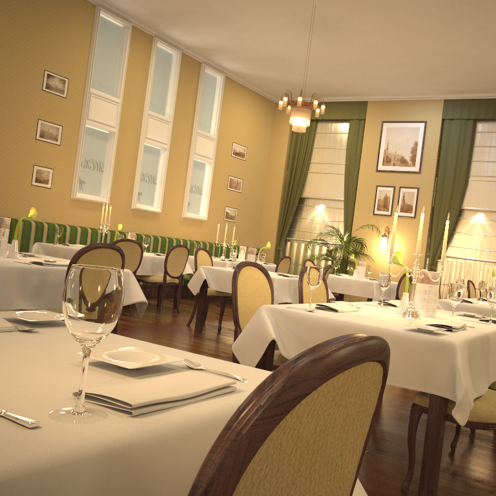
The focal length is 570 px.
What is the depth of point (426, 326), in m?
2.771
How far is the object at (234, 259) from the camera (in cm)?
669.3
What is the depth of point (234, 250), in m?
10.256
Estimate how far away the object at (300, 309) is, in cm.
291.2
